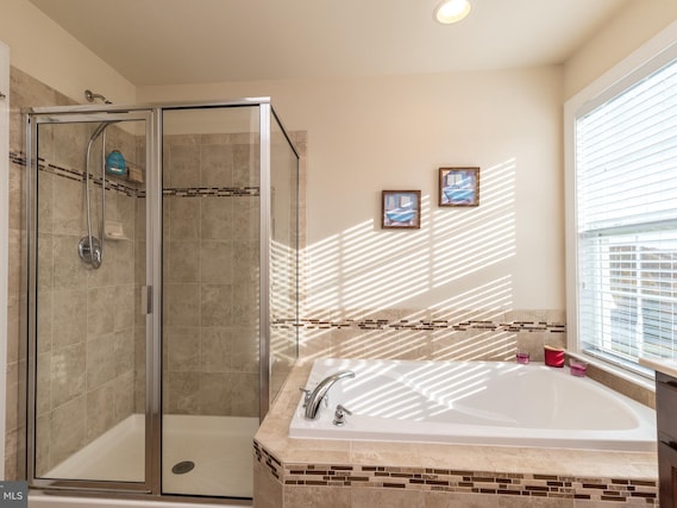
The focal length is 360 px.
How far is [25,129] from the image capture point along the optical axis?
164 centimetres

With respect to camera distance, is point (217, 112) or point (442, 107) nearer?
point (217, 112)

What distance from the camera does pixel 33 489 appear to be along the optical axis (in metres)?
1.64

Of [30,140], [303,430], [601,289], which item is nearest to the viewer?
[303,430]

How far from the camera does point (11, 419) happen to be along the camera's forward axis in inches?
63.2

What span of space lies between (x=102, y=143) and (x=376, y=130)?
1.57 meters

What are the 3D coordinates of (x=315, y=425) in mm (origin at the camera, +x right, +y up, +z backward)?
(-90, -663, -1398)

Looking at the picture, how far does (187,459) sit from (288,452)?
731 millimetres

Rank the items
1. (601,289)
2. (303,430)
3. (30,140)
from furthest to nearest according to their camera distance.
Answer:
(601,289)
(30,140)
(303,430)

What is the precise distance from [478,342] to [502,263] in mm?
525

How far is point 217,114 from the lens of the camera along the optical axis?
5.51ft

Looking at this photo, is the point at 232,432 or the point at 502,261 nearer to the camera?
the point at 232,432

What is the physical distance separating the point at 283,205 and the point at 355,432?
119 centimetres

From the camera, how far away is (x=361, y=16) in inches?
71.3

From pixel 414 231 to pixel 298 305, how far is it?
906 mm

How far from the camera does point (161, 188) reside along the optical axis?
1672mm

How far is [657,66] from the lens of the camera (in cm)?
164

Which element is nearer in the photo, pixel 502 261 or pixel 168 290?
pixel 168 290

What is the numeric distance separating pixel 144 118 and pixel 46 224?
0.70 metres

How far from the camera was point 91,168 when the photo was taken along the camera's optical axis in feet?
5.79

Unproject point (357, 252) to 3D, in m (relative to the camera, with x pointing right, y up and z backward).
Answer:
(0.12, 0.01, -2.39)

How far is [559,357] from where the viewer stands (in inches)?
86.4

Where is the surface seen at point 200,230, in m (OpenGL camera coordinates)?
(-0.66, 0.11, -1.69)
